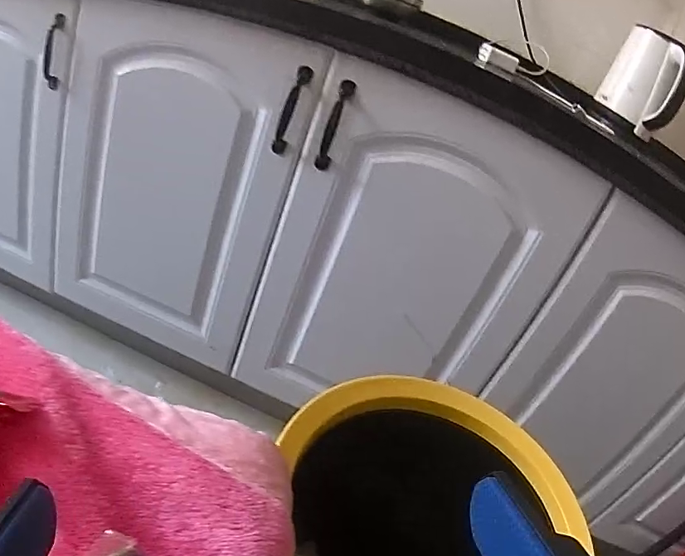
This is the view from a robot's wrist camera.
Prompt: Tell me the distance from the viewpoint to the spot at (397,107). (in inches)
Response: 24.5

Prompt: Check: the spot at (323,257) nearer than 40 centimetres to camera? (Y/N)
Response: N.

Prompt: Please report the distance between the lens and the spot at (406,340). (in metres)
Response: 0.783

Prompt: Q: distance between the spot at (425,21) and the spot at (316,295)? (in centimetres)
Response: 69.5

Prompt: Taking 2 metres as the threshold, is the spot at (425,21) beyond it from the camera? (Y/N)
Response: N.

